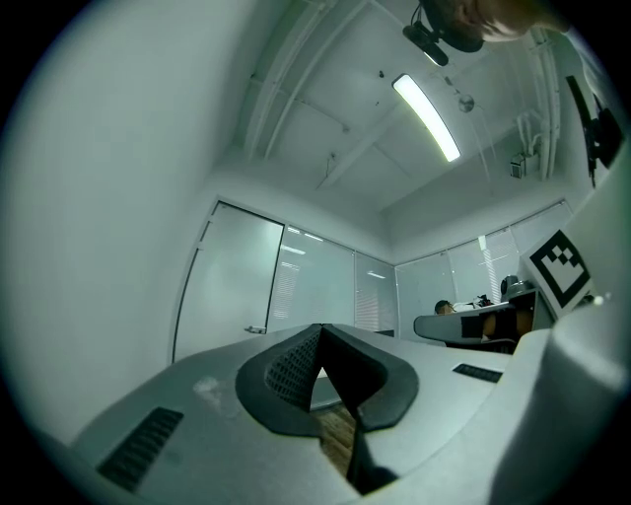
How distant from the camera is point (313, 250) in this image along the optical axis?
212.7 cm

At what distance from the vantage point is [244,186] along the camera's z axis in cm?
181.1

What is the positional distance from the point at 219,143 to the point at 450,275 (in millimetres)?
4044

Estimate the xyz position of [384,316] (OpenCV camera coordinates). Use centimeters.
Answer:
(120.8, 121.5, 250.7)

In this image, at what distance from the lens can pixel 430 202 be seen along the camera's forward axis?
270.4 cm

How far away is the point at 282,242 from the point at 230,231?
2.141 ft

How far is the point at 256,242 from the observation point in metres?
1.718

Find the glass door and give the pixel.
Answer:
(232, 287)

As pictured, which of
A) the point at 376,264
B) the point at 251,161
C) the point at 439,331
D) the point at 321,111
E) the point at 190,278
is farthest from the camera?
the point at 376,264

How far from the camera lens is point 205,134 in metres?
1.046

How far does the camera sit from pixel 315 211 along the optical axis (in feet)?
7.755

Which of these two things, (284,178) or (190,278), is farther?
(284,178)

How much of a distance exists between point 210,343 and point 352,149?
3.083m

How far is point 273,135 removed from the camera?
1783mm

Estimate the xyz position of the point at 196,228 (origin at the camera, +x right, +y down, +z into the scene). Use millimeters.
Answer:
(-1327, -243, 1350)

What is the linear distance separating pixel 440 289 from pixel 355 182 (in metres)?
2.622

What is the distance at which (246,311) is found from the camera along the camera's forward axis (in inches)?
56.00
